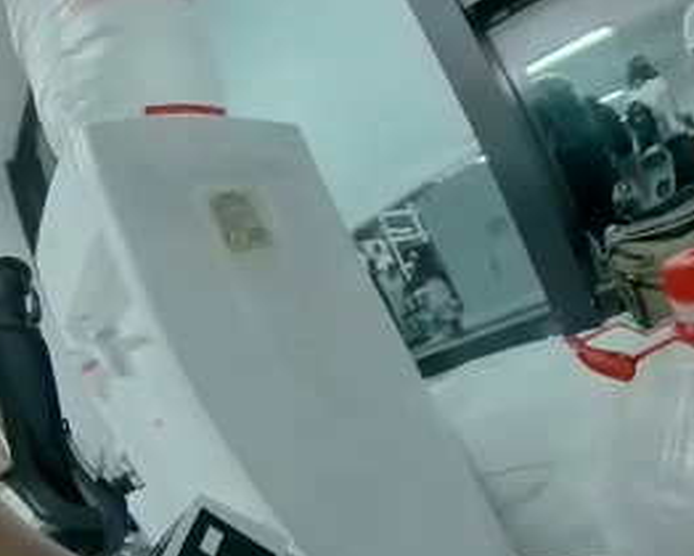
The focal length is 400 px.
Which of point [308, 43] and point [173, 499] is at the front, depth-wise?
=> Pretty sure it's point [173, 499].
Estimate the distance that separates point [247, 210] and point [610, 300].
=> Estimated: 23.5 in.
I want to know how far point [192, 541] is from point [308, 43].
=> About 41.6 in apart.
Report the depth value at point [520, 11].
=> Approximately 28.1 in.
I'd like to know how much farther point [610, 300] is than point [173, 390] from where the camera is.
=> It's 10.4 in farther away.
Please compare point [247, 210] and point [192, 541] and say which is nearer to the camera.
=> That would be point [192, 541].
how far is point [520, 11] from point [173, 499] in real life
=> Looks like 39.5 in.
